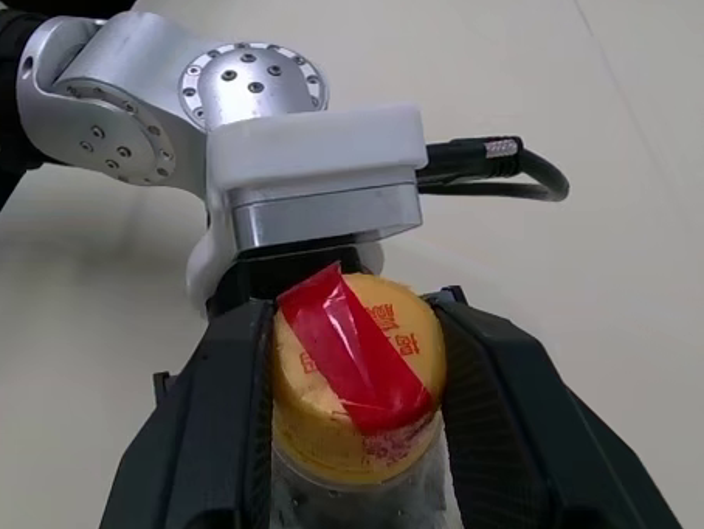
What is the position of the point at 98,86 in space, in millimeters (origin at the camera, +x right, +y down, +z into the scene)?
(-89, -63, 208)

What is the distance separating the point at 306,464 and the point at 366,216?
62mm

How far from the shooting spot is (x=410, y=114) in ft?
0.463

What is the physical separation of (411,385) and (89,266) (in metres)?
0.269

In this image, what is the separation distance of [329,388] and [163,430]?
2.7 centimetres

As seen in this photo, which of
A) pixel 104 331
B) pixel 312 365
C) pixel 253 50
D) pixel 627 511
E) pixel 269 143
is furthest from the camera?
pixel 104 331

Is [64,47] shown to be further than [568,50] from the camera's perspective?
No

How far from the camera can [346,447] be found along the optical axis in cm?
8.8

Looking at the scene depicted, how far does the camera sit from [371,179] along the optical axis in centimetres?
13.9

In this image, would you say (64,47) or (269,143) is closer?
(269,143)

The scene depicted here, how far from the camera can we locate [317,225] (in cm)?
13.6

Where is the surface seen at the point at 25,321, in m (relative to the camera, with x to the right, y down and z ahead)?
(-0.162, 0.029, 0.289)

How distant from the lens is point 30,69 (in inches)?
8.64

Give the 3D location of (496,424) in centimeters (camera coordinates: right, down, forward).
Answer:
(1.7, 1.9, 7.4)

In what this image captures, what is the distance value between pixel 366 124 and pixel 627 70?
366mm

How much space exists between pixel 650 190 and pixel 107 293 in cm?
29.9

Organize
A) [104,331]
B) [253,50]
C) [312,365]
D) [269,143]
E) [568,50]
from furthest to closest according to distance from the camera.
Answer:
[568,50] > [104,331] > [253,50] > [269,143] > [312,365]

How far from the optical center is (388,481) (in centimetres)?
9.7

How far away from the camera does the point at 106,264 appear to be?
1.027 feet

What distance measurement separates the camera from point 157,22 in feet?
0.731

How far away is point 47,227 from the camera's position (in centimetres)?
33.2

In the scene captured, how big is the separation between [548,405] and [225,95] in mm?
165

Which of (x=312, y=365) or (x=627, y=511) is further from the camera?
(x=312, y=365)
